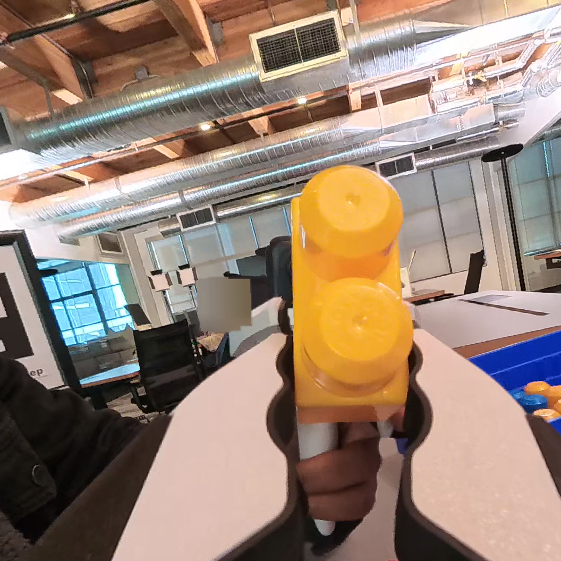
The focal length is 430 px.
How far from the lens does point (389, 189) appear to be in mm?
114

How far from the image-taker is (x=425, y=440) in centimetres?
7.9

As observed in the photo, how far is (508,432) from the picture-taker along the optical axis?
0.253 ft

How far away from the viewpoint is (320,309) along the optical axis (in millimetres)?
105

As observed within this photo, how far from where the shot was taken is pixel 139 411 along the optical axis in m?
5.005

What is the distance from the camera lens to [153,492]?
7.4 centimetres

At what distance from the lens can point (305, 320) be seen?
10.8 centimetres

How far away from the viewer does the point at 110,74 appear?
15.092ft

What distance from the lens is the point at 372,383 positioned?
102mm
